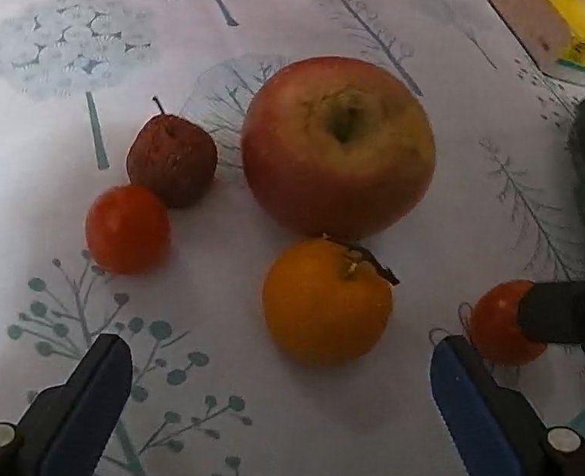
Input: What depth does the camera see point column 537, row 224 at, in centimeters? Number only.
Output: 22.2
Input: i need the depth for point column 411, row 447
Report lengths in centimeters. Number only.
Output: 14.8
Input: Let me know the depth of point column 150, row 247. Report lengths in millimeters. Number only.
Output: 139
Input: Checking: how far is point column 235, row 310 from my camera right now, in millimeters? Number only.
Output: 156
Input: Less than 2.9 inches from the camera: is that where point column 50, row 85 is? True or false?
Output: False.
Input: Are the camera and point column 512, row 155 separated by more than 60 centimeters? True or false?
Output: False.
